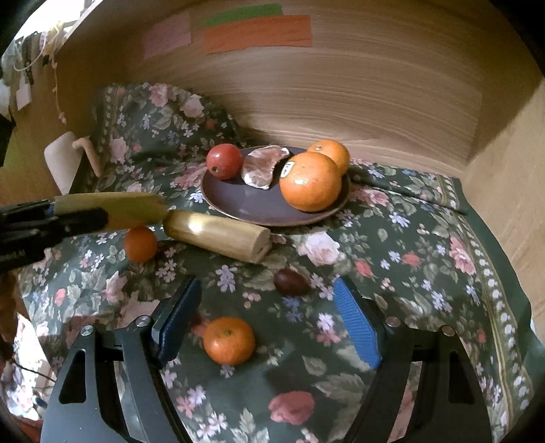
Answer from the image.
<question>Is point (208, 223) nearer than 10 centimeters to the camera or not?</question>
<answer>nope</answer>
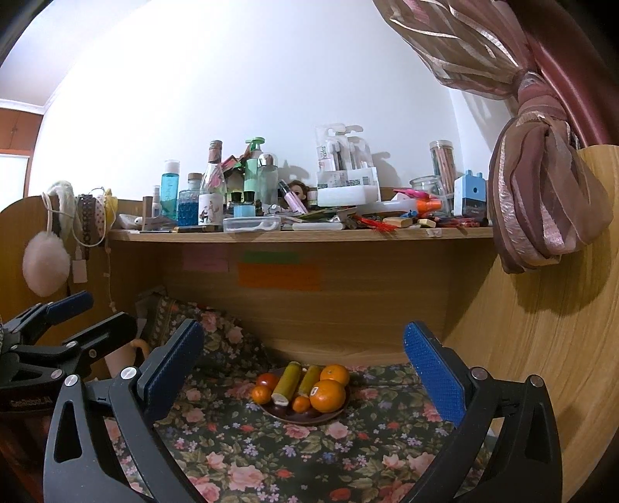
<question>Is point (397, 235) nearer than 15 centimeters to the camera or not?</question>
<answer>nope</answer>
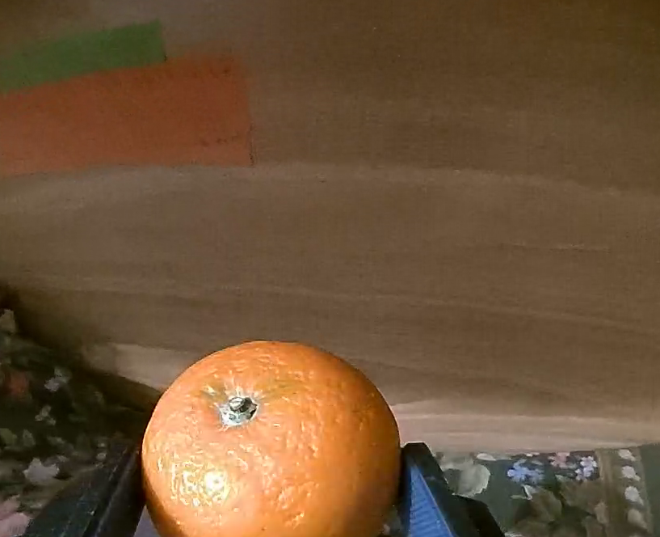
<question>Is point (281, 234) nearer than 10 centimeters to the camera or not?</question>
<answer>nope</answer>
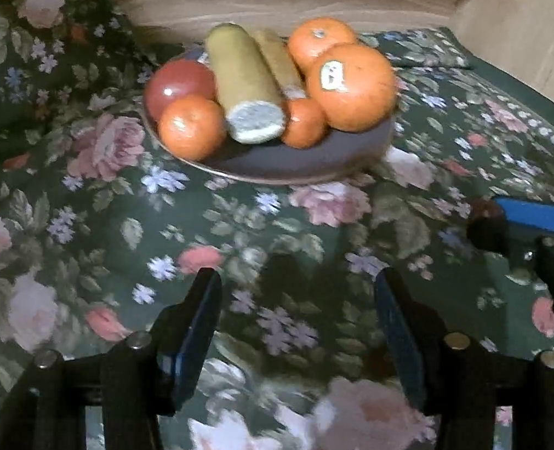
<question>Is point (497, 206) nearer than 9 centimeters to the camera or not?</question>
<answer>nope</answer>
